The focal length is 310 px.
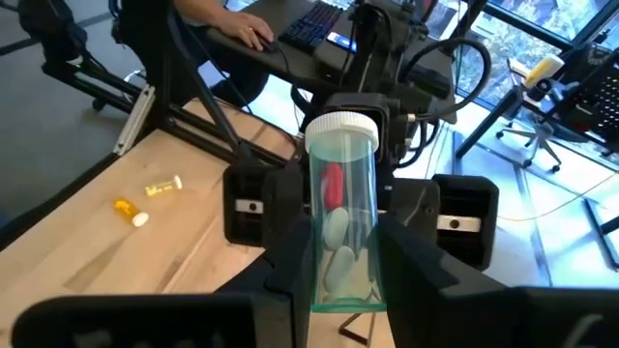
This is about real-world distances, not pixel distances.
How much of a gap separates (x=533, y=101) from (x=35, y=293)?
2383mm

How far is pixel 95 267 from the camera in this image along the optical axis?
48.2cm

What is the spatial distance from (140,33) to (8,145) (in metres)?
1.359

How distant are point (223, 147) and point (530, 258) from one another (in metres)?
2.344

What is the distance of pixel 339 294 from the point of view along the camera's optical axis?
0.093 metres

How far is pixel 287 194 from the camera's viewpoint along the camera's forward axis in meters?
0.219

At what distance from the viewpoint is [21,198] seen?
514 millimetres

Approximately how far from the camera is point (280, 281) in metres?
0.063

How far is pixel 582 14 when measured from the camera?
2.895m

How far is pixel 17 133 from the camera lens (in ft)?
4.715

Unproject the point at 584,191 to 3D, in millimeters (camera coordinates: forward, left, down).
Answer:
(3035, -2623, 165)

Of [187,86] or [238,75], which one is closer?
[187,86]

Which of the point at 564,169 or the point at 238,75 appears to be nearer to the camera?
the point at 238,75

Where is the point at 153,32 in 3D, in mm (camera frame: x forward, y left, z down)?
(549, 287, -252)

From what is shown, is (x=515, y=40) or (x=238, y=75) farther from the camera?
(x=515, y=40)

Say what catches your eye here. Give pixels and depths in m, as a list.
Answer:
- green bottle [340,217]: 0.099 m

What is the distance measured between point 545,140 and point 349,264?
3772 millimetres

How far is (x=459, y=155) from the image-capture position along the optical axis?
2742mm
